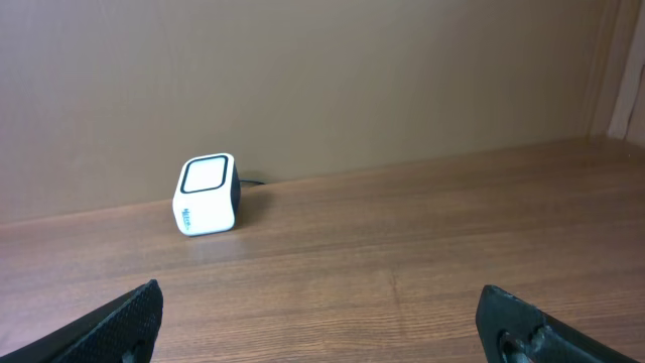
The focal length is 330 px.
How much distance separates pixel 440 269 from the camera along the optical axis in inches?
14.24

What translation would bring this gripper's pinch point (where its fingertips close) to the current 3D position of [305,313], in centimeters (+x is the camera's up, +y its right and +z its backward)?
(-10.1, -1.4, -24.0)

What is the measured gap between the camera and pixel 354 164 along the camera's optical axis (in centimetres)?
63.2

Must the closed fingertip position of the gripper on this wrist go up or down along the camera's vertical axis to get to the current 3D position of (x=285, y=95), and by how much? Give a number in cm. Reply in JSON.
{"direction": "up", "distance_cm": 18.4}

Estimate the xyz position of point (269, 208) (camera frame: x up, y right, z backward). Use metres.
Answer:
(-0.047, -0.084, -0.551)

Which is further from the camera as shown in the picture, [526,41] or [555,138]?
[555,138]

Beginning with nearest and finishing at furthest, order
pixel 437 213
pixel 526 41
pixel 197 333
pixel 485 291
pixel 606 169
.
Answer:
pixel 485 291 < pixel 197 333 < pixel 437 213 < pixel 606 169 < pixel 526 41

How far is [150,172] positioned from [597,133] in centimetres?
86.0

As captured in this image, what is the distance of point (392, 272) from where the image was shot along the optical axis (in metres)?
0.368

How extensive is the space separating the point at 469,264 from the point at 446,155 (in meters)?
0.312

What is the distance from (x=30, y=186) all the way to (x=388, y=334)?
0.722 meters

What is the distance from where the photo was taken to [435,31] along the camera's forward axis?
0.536 m

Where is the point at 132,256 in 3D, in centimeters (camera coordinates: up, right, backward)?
(-11.2, -27.6, -47.9)

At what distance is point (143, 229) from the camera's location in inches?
21.57

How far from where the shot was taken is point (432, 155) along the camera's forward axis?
2.061 ft

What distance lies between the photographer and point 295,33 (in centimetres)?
53.2

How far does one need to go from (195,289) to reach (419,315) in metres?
0.258

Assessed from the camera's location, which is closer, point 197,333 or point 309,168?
point 197,333

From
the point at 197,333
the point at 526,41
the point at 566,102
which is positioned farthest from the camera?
the point at 566,102

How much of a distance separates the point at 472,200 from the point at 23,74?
757mm

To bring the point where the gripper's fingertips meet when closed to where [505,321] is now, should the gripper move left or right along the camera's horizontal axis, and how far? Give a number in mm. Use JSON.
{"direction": "right", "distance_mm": 46}

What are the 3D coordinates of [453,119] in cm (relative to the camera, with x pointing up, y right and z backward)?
(11.2, 24.5, -59.9)

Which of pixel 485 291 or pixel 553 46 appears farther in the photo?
pixel 553 46

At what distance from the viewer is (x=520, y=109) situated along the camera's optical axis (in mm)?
595

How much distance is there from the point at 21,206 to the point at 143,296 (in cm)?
78.9

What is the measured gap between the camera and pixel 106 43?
531mm

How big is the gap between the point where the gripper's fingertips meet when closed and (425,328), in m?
0.246
